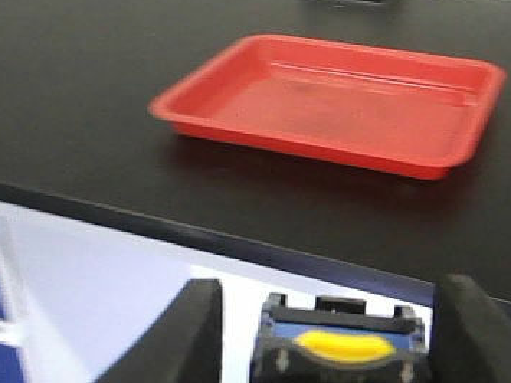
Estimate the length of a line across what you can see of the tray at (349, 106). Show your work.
Real span ≈ 33.6 cm
Edge pixels: (176, 83), (484, 124)
Apparent span = sqrt((484 - 176)^2 + (124 - 83)^2) = 311 px
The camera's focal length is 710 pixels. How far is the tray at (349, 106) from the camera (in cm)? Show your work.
Depth = focal length * real span / apparent span = 710 * 33.6 / 311 = 76.7 cm
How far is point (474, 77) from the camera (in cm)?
83.7
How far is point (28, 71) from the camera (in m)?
0.908
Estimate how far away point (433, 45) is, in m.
0.984
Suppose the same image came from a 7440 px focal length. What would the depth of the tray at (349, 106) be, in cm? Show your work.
Depth = focal length * real span / apparent span = 7440 * 33.6 / 311 = 803.8 cm
